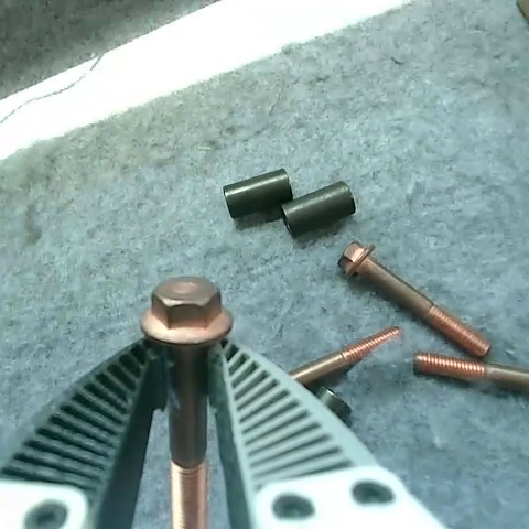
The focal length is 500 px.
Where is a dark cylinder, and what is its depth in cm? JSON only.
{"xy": [328, 204], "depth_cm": 24.7}
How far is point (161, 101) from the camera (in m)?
0.311
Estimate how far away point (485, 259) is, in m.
0.236
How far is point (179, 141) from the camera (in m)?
0.298
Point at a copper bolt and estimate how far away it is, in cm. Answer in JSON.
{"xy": [356, 261], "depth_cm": 23.3}
